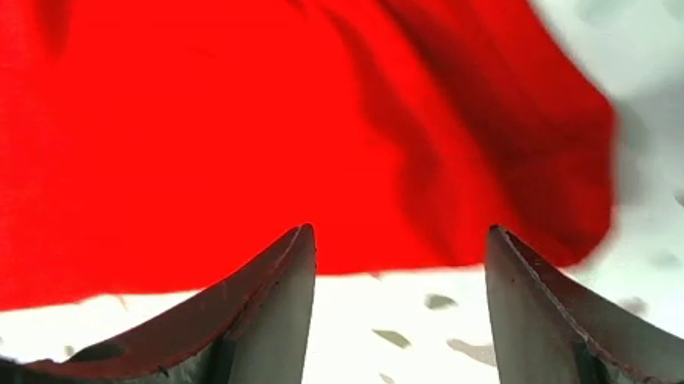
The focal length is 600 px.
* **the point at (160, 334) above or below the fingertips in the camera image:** below
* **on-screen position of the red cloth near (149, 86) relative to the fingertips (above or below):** above
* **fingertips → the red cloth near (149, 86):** 131 mm
